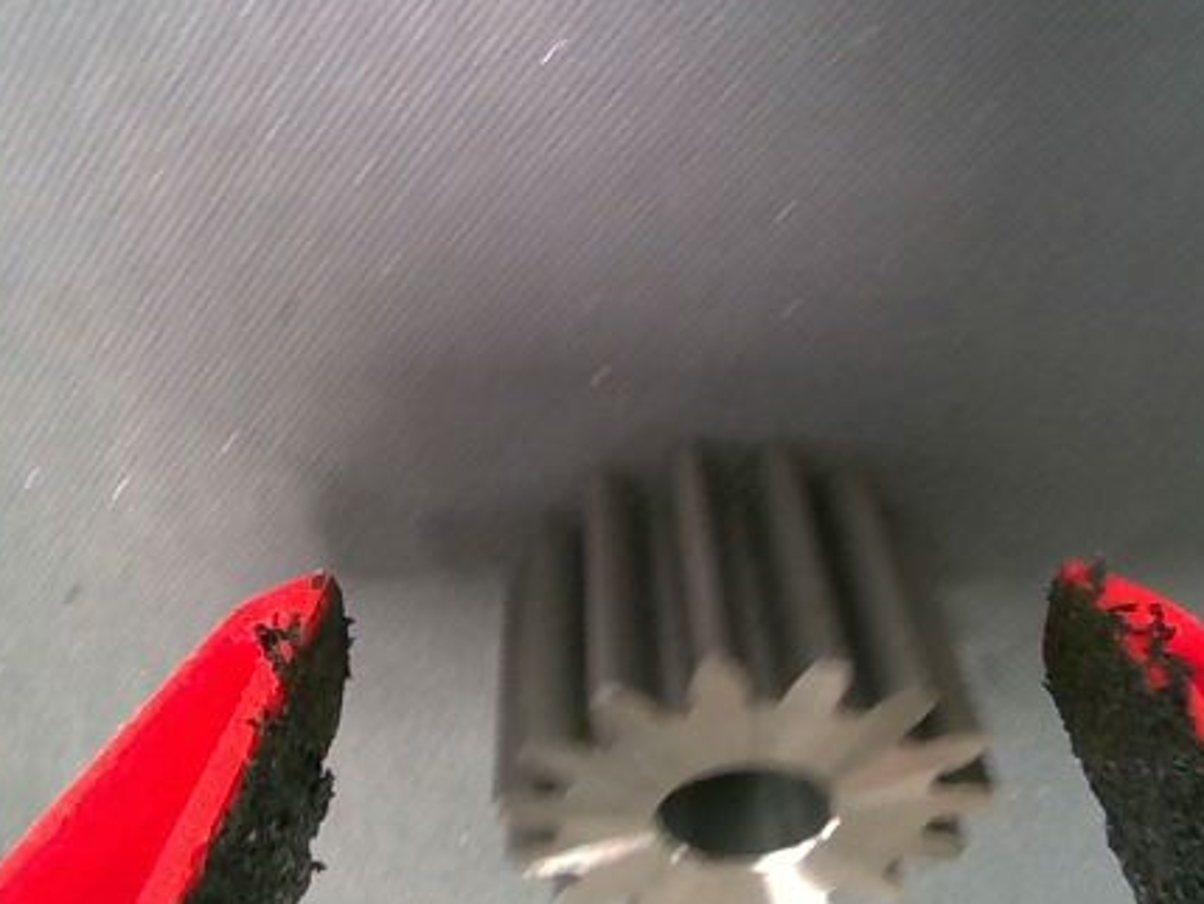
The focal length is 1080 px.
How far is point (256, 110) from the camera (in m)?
0.079
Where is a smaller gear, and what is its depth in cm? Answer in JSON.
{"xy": [731, 697], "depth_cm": 8.1}
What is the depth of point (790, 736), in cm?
8.4
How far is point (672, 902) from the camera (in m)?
0.097
